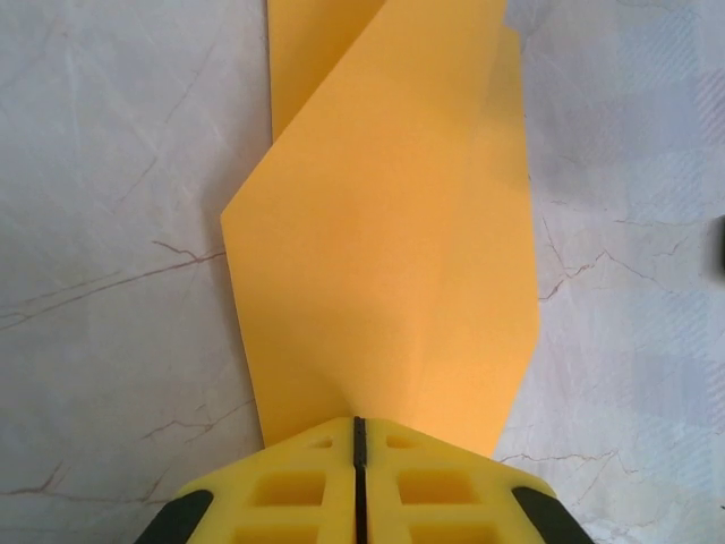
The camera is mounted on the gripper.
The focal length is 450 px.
(1) Q: in the gripper frame, how should the end effector translate to align with the paper at (385, 249)? Answer in a sentence.
Solution: Aiming the tool tip at the paper at (385, 249) without moving forward requires 0.5 centimetres to the right and 3.7 centimetres up.
(2) Tell me how much farther the gripper must advance to line up with the paper at (385, 249). Answer in a sentence.
Solution: The gripper's remaining advance to be level with the paper at (385, 249) is 1.6 centimetres.
